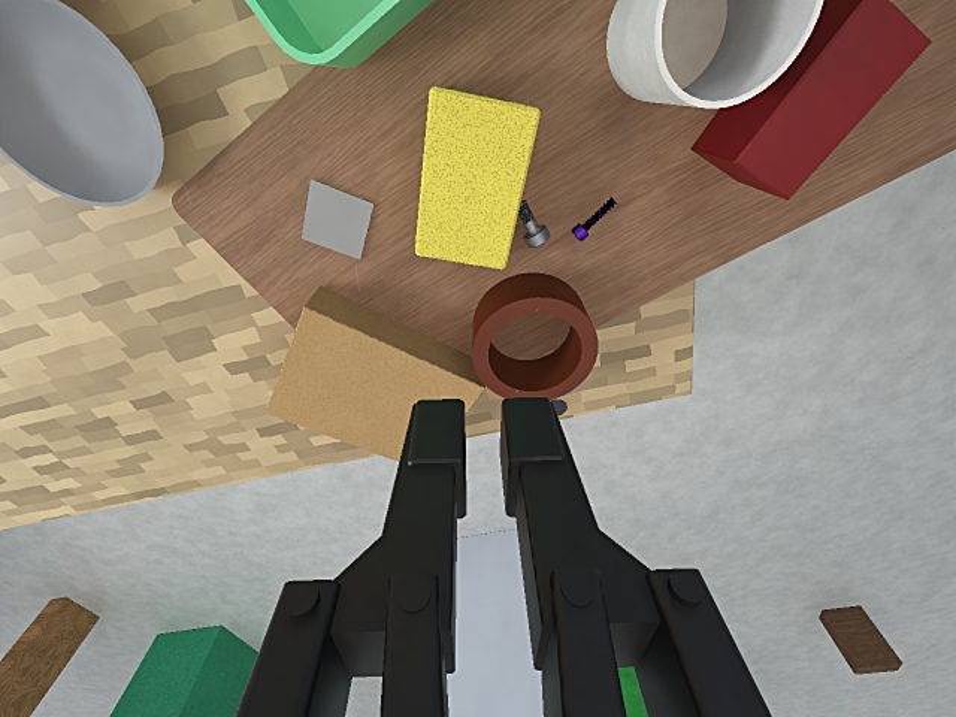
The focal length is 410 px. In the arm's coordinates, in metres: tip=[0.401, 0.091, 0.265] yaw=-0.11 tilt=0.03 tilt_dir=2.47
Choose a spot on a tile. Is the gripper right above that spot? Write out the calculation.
Tile: at (336, 220)
Spot straight below the gripper: (479, 204)
Error right in the image ≈ -0.111 m
Error up in the image ≈ -0.019 m
Image right, in the arm's axes = (cos(yaw), sin(yaw)) = (cos(-0.11), sin(-0.11)) = (0.994, -0.110)
Image up, in the arm's axes = (-sin(yaw), cos(yaw)) = (0.110, 0.994)
Move = error right · image right + error up · image up = -0.111 · (0.994, -0.110) + (-0.019) · (0.110, 0.994) = (-0.112, -0.007) m
New position = tip + move = (0.401, 0.091) + (-0.112, -0.007) = (0.289, 0.084) m
Distance to move = √((-0.112)² + (-0.007)²) = 0.112 m
Lined up (within 0.02 m)? 0.112 ≥ 0.02, so no
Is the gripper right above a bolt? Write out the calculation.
Bolt: at (532, 227)
Spot straight below the gripper: (479, 204)
Error right in the image ≈ 0.040 m
Error up in the image ≈ -0.023 m
Image right, in the arm's axes = (cos(yaw), sin(yaw)) = (cos(-0.11), sin(-0.11)) = (0.994, -0.110)
Image up, in the arm's axes = (-sin(yaw), cos(yaw)) = (0.110, 0.994)
Move = error right · image right + error up · image up = 0.040 · (0.994, -0.110) + (-0.023) · (0.110, 0.994) = (0.037, -0.027) m
New position = tip + move = (0.401, 0.091) + (0.037, -0.027) = (0.438, 0.064) m
Distance to move = √(0.037² + (-0.027)²) = 0.046 m
Lined up (within 0.02 m)? 0.046 ≥ 0.02, so no
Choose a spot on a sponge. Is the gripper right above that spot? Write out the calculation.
Sponge: at (472, 177)
Spot straight below the gripper: (479, 204)
Error right in the image ≈ -0.004 m
Error up in the image ≈ 0.018 m
Image right, in the arm's axes = (cos(yaw), sin(yaw)) = (cos(-0.11), sin(-0.11)) = (0.994, -0.110)
Image up, in the arm's axes = (-sin(yaw), cos(yaw)) = (0.110, 0.994)
Move = error right · image right + error up · image up = -0.004 · (0.994, -0.110) + 0.018 · (0.110, 0.994) = (-0.002, 0.018) m
New position = tip + move = (0.401, 0.091) + (-0.002, 0.018) = (0.399, 0.109) m
Distance to move = √((-0.002)² + 0.018²) = 0.018 m
Lined up (within 0.02 m)? 0.018 < 0.02, so yes
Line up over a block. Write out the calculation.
Block: at (813, 97)
Spot straight below the gripper: (479, 204)
Error right in the image ≈ 0.180 m
Error up in the image ≈ 0.060 m
Image right, in the arm's axes = (cos(yaw), sin(yaw)) = (cos(-0.11), sin(-0.11)) = (0.994, -0.110)
Image up, in the arm's axes = (-sin(yaw), cos(yaw)) = (0.110, 0.994)
Move = error right · image right + error up · image up = 0.180 · (0.994, -0.110) + 0.060 · (0.110, 0.994) = (0.186, 0.040) m
New position = tip + move = (0.401, 0.091) + (0.186, 0.040) = (0.587, 0.131) m
Distance to move = √(0.186² + 0.040²) = 0.190 m
Lined up already (within 0.02 m)? 0.190 ≥ 0.02, so no
